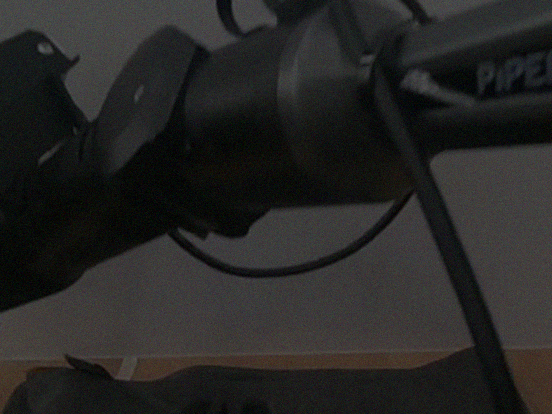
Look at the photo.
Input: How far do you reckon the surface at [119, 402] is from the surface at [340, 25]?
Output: 341 mm
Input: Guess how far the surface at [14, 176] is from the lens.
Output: 307 mm
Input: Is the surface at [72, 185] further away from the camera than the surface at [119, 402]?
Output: no
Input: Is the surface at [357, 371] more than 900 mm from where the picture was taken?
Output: no
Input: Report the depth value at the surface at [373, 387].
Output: 472 mm
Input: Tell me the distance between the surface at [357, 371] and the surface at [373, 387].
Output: 21 mm
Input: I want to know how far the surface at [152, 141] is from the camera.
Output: 234 mm
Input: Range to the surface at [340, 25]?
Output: 199 mm
